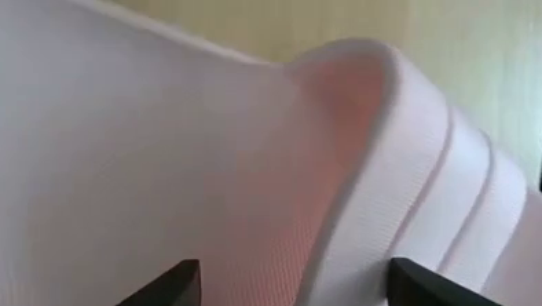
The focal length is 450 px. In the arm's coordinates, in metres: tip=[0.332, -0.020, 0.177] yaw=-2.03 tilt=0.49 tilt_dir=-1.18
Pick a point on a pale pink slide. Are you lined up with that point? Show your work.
Pale pink slide: at (57, 149)
Going straight down, the gripper lands at: (299, 278)
Offset right in the picture ≈ -0.058 m
Offset up in the picture ≈ 0.034 m
Picture right, in the arm's axes = (cos(yaw), sin(yaw)) = (cos(-2.03), sin(-2.03)) = (-0.443, -0.896)
Picture up, in the arm's axes = (-sin(yaw), cos(yaw)) = (0.896, -0.443)
Move = offset right × picture right + offset up × picture up = -0.058 × (-0.443, -0.896) + 0.034 × (0.896, -0.443) = (0.056, 0.037) m
New position = tip + move = (0.332, -0.020) + (0.056, 0.037) = (0.388, 0.017) m
Length of the move = √(0.056² + 0.037²) = 0.067 m
Lined up (within 0.02 m)? 0.067 ≥ 0.02, so no
